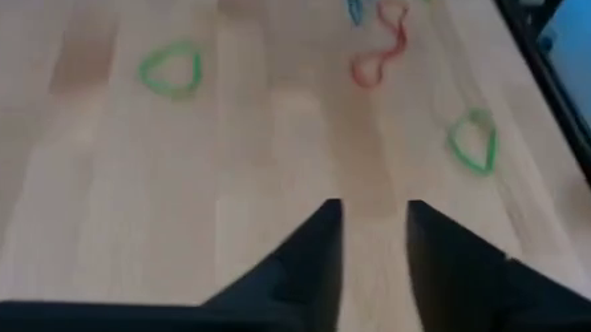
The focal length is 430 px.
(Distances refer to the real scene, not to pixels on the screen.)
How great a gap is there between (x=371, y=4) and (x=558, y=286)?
18.11 inches

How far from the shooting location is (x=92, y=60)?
1.293 ft

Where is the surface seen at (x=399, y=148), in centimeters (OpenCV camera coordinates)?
(9.1, -1.6, 37.2)

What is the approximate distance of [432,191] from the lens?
35.1 centimetres

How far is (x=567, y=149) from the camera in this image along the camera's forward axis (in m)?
0.389

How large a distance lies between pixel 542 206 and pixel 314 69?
0.781 ft

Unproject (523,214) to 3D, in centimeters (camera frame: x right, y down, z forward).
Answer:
(19.1, 4.0, 34.8)

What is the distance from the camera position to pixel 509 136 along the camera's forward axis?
391 mm

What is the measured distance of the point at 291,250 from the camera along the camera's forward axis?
78mm

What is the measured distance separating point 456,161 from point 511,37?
204 millimetres

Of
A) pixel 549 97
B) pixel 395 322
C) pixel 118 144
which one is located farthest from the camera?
pixel 549 97

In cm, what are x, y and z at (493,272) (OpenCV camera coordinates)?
(3.1, 1.7, 6.7)

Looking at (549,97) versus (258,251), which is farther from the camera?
(549,97)

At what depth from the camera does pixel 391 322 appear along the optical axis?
0.968 feet

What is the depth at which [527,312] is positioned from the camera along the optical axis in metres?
0.055

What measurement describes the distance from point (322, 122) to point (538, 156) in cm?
20.3

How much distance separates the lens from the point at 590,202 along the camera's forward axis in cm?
36.0

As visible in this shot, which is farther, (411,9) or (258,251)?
(411,9)

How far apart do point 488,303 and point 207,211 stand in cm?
28.1

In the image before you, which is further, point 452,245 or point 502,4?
point 502,4

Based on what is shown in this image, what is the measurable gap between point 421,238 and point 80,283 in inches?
10.60

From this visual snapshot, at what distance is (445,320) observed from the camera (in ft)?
0.262

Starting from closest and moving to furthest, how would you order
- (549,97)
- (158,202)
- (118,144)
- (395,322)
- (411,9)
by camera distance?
(395,322) < (158,202) < (118,144) < (549,97) < (411,9)
